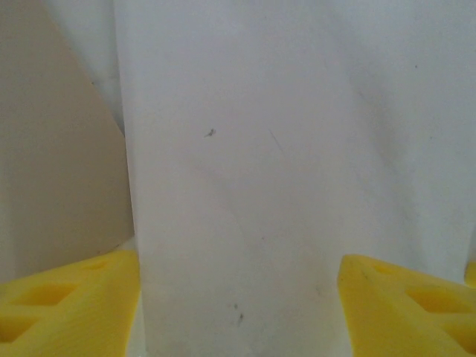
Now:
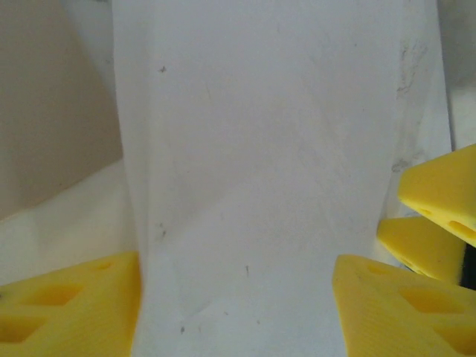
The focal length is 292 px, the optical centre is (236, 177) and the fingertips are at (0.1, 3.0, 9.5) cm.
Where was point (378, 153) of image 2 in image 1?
[458, 182]
